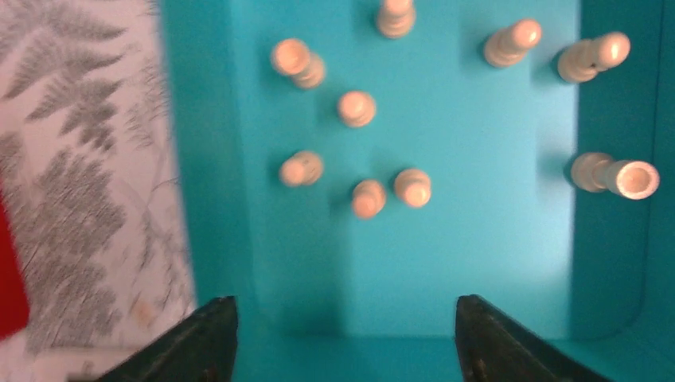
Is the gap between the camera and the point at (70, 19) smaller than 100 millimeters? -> No.
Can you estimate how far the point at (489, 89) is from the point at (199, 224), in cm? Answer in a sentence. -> The distance separating the point at (199, 224) and the point at (489, 89) is roughly 13.4 centimeters.
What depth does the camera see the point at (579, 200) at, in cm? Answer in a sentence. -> The point at (579, 200) appears at a camera distance of 15.3 centimeters.
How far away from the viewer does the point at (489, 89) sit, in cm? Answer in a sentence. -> Seen from the camera, the point at (489, 89) lies at a depth of 15.1 centimeters.
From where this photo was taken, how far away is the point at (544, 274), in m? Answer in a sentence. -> In this image, the depth of the point at (544, 274) is roughly 0.160 meters.
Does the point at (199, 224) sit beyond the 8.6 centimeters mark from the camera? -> Yes.
